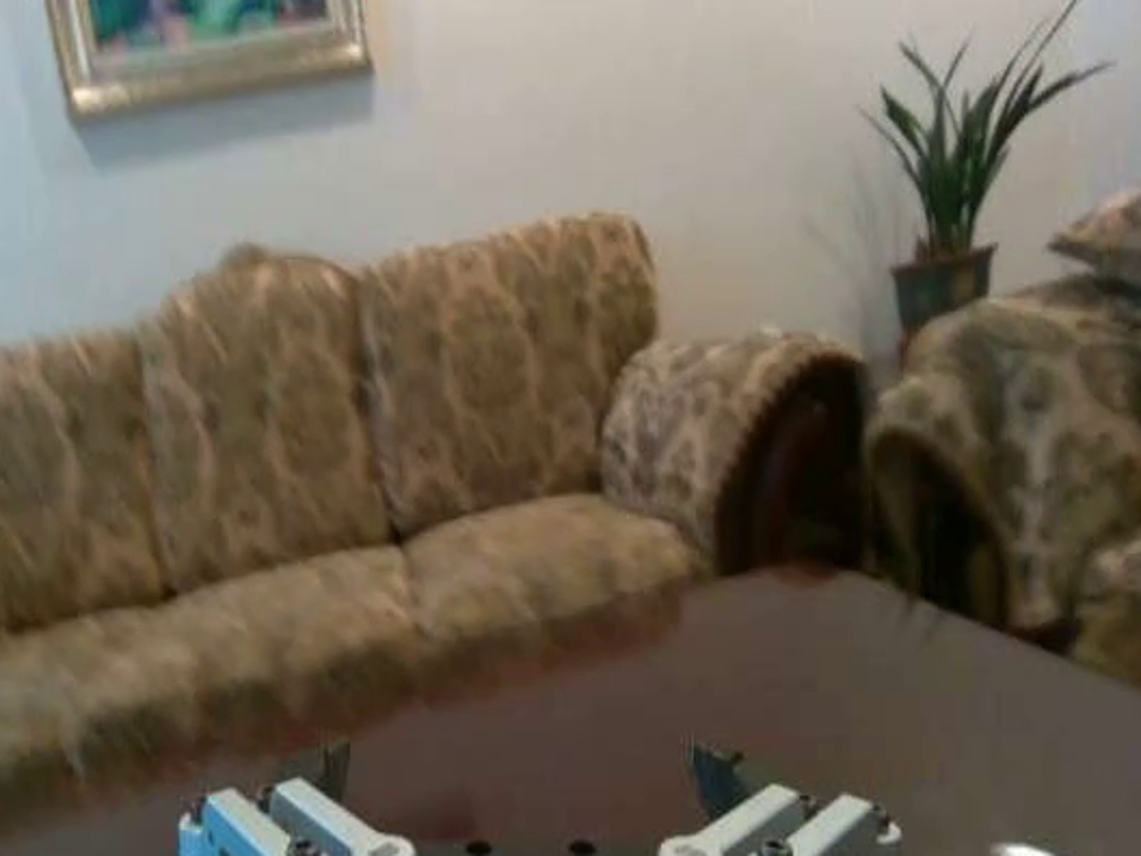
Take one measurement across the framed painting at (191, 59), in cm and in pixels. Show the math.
Actual span ≈ 77.4 cm
Edge pixels: (59, 59), (368, 59)
Span in the image = 368 − 59 = 309 px
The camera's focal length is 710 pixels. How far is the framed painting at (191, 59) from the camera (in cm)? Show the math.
Distance from the camera = focal length × actual span / span in the image = 710 × 77.4 / 309 = 177.8 cm
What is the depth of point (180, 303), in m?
1.68
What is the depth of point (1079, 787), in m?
0.39
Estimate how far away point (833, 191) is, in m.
2.15
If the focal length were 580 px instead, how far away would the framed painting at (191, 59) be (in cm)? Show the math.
Distance from the camera = focal length × actual span / span in the image = 580 × 77.4 / 309 = 145.3 cm
